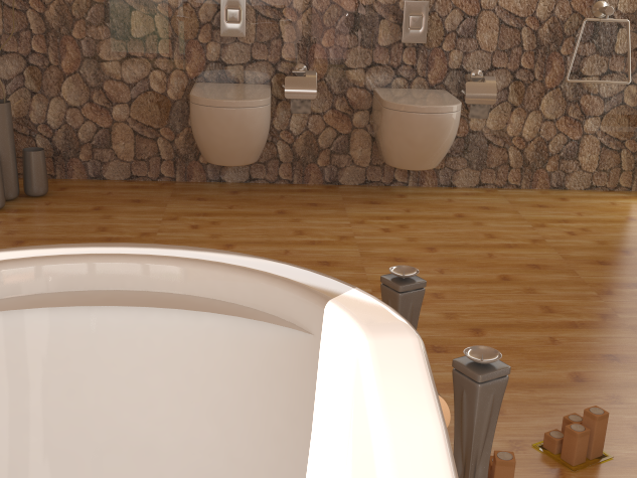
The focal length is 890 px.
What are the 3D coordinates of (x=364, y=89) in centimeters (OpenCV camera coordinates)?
(23, -75, 446)

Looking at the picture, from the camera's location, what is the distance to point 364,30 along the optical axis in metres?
4.37

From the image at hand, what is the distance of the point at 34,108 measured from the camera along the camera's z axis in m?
4.39

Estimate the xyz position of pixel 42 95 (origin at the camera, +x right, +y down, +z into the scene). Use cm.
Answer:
(-134, -70, 437)

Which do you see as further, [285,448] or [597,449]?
[597,449]

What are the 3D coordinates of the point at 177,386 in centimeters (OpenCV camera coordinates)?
(-23, 24, 143)

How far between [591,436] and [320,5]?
2775mm

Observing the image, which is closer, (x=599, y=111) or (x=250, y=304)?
(x=250, y=304)

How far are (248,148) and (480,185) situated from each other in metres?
1.29

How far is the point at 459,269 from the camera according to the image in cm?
347

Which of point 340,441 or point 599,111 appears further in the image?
point 599,111

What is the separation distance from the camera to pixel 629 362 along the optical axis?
2711 mm

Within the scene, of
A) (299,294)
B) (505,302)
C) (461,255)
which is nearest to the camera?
(299,294)

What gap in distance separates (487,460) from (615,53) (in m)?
3.33

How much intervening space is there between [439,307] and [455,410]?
1442mm

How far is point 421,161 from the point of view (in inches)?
165

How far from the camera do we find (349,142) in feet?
14.9

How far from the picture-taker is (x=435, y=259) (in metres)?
3.57

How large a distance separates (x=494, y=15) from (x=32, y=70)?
2258 mm

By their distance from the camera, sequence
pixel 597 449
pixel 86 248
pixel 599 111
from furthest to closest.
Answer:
pixel 599 111
pixel 597 449
pixel 86 248

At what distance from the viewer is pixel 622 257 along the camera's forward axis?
3685mm

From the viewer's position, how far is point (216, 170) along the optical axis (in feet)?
14.9

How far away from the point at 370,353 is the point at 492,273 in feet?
7.87
